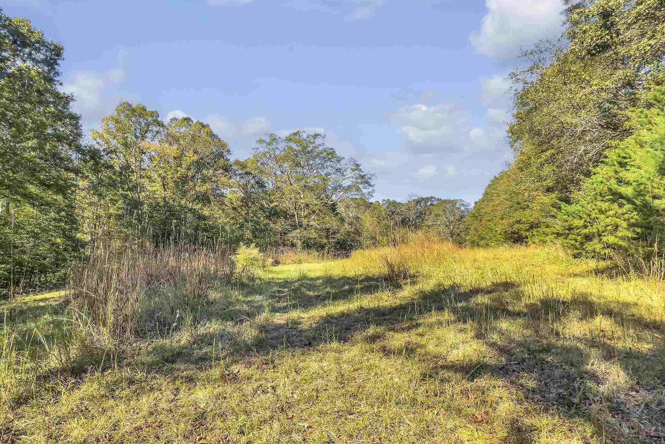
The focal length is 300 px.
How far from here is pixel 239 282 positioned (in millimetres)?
7898

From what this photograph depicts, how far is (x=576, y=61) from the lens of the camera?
11.4 m

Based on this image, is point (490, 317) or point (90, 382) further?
point (490, 317)

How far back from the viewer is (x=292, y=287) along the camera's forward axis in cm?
745

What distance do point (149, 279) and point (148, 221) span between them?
7.07 ft

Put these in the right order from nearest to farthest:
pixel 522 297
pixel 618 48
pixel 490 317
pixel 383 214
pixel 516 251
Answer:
pixel 490 317 → pixel 522 297 → pixel 618 48 → pixel 516 251 → pixel 383 214

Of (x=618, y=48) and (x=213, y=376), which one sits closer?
(x=213, y=376)

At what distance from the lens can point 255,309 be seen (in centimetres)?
523

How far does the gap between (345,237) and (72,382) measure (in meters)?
21.5

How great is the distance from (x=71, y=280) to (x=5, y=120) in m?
8.17

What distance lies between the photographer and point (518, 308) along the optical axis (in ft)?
14.5

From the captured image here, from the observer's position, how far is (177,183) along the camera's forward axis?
61.6 ft

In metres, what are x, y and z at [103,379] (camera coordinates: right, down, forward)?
(-2.18, 1.50, 2.47)

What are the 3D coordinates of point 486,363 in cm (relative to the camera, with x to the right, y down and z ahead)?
(142, 138, 291)

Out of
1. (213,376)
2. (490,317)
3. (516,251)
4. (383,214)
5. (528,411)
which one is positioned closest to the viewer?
(528,411)

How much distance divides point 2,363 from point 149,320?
1.95 metres

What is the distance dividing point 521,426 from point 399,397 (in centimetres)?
79

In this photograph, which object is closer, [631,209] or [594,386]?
[594,386]

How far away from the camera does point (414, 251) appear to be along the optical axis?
7.86m

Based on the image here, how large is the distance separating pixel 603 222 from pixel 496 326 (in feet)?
12.4

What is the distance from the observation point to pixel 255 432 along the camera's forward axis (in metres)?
1.88

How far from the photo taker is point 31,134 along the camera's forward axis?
28.5ft

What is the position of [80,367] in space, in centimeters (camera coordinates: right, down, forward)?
(-261, 151, 267)
